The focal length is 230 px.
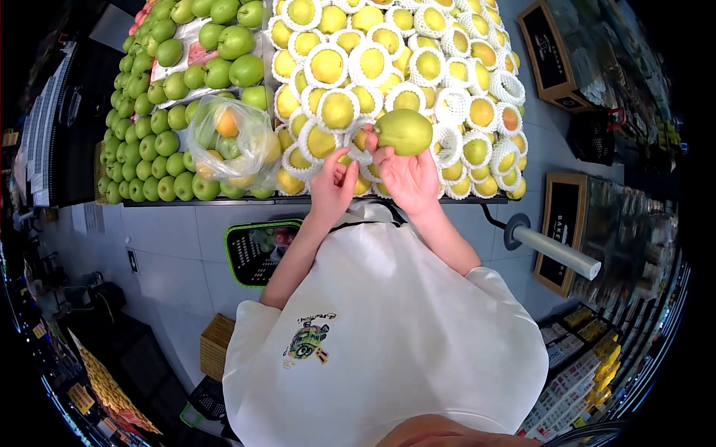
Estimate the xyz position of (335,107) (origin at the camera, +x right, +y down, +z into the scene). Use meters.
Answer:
(-0.019, -0.183, 0.378)

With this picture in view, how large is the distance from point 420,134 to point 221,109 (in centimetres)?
41.5

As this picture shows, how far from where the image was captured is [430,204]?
0.35 m

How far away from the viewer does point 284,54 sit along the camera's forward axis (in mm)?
408

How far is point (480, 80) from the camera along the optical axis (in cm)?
39.1

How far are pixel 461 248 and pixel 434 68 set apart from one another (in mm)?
366

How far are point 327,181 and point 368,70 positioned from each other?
231 millimetres

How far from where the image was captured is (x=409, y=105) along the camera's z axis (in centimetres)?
39.9

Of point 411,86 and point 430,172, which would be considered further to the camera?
point 411,86

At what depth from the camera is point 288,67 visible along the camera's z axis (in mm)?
419

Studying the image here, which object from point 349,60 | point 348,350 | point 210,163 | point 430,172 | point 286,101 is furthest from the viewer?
point 286,101

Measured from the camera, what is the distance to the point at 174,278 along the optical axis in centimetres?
160.4

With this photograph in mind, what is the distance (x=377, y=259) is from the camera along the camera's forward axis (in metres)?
0.37

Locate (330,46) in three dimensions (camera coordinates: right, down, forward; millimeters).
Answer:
(-31, -316, 358)

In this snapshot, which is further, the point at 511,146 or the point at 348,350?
the point at 511,146

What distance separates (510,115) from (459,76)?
0.547ft

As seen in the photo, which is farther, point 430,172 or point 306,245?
point 306,245

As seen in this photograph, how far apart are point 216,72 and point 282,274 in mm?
481

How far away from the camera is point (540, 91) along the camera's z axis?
3.794 feet

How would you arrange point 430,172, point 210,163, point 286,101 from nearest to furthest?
1. point 430,172
2. point 210,163
3. point 286,101

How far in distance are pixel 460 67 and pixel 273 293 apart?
616mm

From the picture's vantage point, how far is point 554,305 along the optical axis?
159.1cm

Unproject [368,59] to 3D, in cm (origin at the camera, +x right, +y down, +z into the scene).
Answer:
(4.3, -28.6, 36.4)
